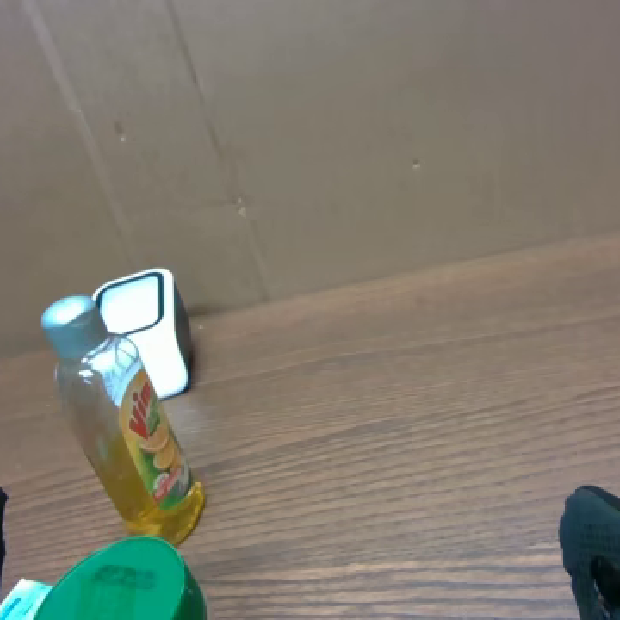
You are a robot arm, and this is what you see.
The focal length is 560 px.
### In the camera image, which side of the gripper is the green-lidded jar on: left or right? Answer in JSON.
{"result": "left"}

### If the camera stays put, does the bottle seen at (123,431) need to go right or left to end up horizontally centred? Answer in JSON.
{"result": "right"}

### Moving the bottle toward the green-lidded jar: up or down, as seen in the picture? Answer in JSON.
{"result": "down"}

